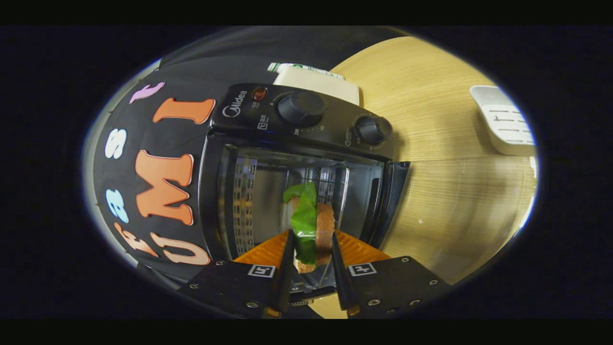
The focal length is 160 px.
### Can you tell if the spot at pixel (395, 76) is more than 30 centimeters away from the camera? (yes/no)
No.

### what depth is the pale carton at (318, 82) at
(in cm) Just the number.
22.0

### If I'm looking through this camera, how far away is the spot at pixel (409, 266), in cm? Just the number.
6.2

